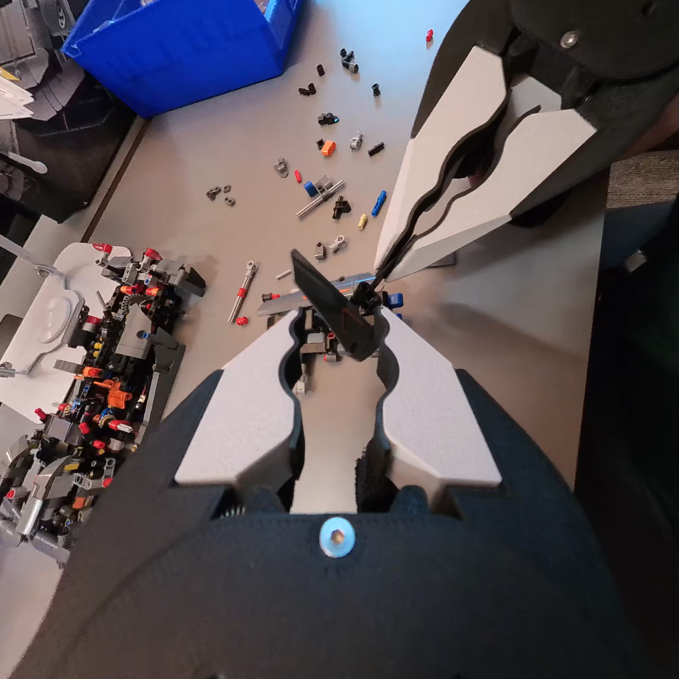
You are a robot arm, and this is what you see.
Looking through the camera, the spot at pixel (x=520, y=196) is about 12 cm away.
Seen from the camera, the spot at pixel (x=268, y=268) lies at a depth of 28 cm.
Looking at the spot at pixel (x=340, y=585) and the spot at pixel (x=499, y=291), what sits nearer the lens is the spot at pixel (x=340, y=585).
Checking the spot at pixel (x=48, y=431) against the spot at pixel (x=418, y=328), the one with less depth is the spot at pixel (x=418, y=328).
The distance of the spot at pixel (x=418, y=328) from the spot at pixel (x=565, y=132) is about 13 cm.
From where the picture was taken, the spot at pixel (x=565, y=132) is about 12 cm away.
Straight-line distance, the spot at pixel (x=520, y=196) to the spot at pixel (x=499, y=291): 9 cm.
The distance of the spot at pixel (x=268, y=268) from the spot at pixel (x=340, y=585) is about 27 cm.
